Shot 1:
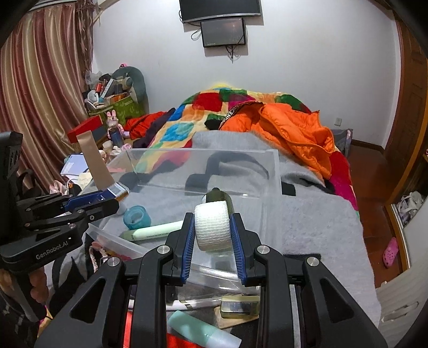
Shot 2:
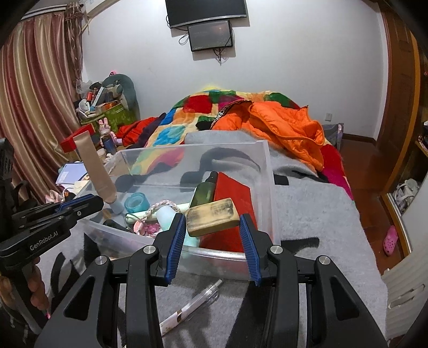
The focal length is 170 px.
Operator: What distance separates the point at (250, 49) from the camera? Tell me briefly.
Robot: It's 118.3 centimetres away.
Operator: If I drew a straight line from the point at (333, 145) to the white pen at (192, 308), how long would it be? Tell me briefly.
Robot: roughly 169.3 centimetres
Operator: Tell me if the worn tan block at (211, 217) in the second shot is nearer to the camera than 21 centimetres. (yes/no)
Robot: yes
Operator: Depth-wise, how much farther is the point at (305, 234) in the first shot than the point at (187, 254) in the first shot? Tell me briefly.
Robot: Looks like 9.7 centimetres.
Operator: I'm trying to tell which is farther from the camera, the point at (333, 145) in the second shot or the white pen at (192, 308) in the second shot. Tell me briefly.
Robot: The more distant is the point at (333, 145) in the second shot.
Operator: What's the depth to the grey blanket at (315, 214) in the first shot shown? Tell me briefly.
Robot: It's about 19.6 centimetres away.
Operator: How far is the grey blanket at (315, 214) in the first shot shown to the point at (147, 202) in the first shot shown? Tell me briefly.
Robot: 26.5 centimetres or so.
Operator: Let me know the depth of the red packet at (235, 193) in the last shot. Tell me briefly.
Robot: Maybe 20.2 centimetres.
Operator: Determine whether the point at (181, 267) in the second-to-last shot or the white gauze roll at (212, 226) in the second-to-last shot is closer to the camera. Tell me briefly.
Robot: The point at (181, 267) in the second-to-last shot is closest.
